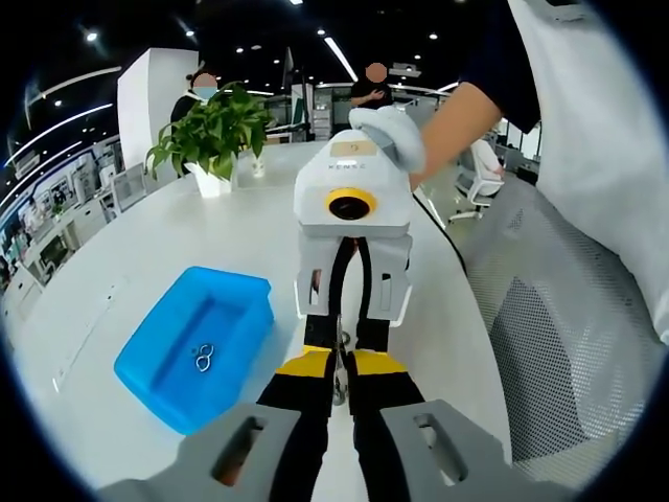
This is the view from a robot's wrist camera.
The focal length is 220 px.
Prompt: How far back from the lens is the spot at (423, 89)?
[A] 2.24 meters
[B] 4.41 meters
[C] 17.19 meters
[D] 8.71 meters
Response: B

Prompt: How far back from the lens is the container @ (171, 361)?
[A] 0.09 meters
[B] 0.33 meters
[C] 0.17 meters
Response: C

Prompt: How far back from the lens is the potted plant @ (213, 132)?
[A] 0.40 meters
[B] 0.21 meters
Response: A

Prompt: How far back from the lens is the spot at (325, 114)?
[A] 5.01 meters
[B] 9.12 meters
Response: A

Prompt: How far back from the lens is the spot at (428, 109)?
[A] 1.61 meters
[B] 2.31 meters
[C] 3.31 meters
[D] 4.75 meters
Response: D

